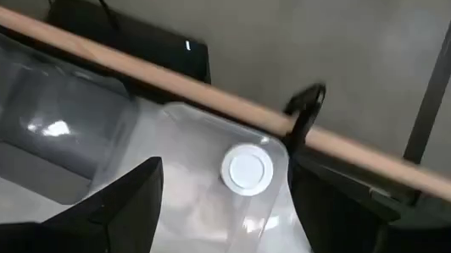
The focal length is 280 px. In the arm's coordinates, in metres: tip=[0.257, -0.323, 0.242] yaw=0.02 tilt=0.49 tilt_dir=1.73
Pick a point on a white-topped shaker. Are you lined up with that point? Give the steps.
White-topped shaker: pixel (247, 169)
Spot straight below the gripper: (227, 161)
Gap right in the image ≈ 0.017 m
Gap up in the image ≈ -0.007 m
Image right, in the arm's axes = (cos(yaw), sin(yaw)) = (cos(0.02), sin(0.02)) = (1.000, 0.020)
Image up, in the arm's axes = (-sin(yaw), cos(yaw)) = (-0.020, 1.000)
Move = gap right * image right + gap up * image up = 0.017 * (1.000, 0.020) + (-0.007) * (-0.020, 1.000) = (0.017, -0.007) m
Goal = tip + move = (0.257, -0.323) + (0.017, -0.007) = (0.274, -0.330) m
Distance to move = sqrt(0.017^2 + (-0.007)^2) = 0.018 m
Lined up (within 0.02 m)? 0.018 < 0.02, so yes
